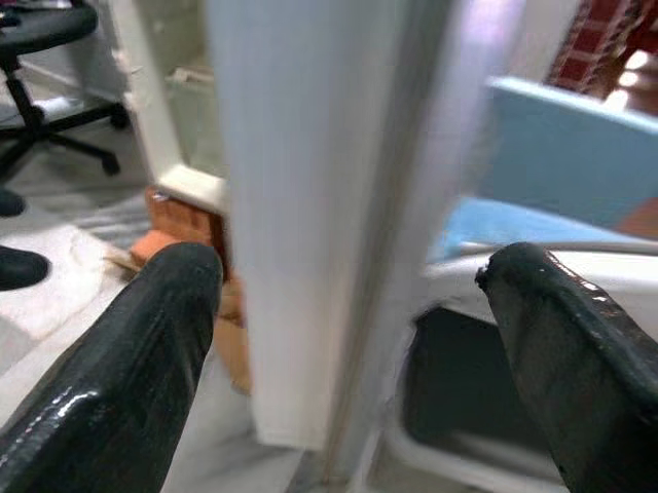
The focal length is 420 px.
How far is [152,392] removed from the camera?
6.6 cm

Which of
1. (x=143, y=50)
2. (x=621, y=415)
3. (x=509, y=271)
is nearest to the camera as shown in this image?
(x=621, y=415)

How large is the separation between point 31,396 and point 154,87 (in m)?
0.866

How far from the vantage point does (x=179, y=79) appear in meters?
0.836

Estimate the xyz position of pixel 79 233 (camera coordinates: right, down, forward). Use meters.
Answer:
(-0.680, -0.021, 1.138)

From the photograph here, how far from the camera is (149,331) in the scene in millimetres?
67

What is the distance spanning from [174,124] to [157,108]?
5.2 centimetres

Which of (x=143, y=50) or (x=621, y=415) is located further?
(x=143, y=50)

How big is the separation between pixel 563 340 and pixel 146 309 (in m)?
0.071

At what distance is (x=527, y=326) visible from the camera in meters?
0.082

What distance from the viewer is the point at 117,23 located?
0.691m

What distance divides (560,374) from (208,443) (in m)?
0.885

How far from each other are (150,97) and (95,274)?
48.9 cm

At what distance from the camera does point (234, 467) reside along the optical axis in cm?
80.5

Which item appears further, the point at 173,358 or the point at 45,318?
the point at 45,318

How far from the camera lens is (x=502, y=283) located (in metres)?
0.092

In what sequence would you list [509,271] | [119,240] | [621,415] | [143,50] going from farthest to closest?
[119,240] > [143,50] > [509,271] > [621,415]

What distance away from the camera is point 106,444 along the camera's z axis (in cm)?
5.7

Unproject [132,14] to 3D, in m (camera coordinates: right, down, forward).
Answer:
(-0.334, -0.386, 0.708)

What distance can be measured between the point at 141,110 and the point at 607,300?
869mm

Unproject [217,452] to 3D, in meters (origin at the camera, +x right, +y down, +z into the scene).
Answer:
(-0.218, 0.415, 0.817)

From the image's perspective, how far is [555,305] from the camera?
0.240ft

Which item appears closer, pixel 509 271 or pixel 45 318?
pixel 509 271
